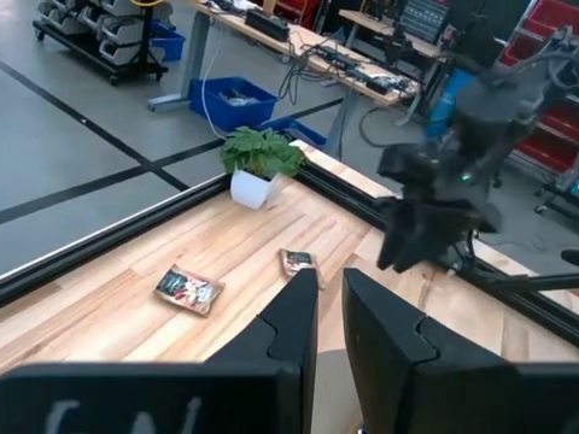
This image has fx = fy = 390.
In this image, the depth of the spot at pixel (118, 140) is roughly 2348 mm.
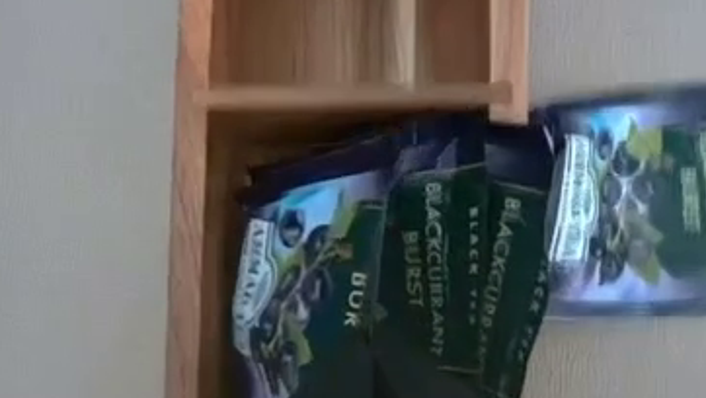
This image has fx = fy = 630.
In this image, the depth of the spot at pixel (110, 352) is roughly 186 mm.
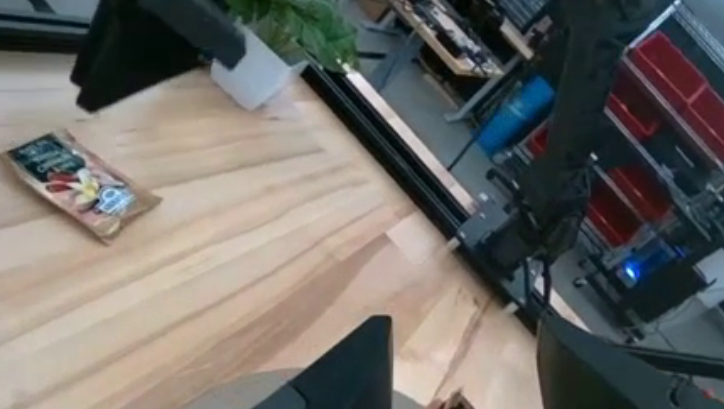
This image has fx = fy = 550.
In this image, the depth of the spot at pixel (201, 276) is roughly 375 mm.
